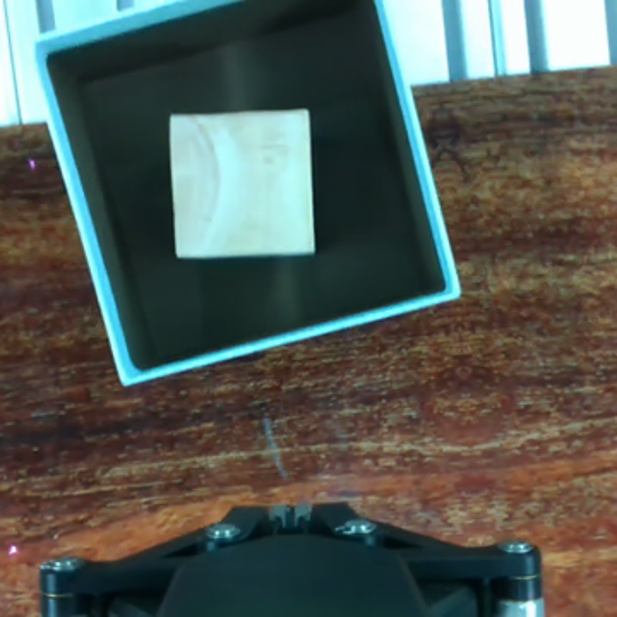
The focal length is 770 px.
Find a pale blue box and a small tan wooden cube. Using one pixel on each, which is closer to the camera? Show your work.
Pale blue box: pixel (196, 57), depth ≈ 38.2 cm
Small tan wooden cube: pixel (242, 153), depth ≈ 32.8 cm
Compare the depths: 32.8 < 38.2
Closer to the camera: small tan wooden cube
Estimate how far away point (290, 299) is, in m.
0.391
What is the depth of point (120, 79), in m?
0.383
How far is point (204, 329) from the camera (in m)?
0.392
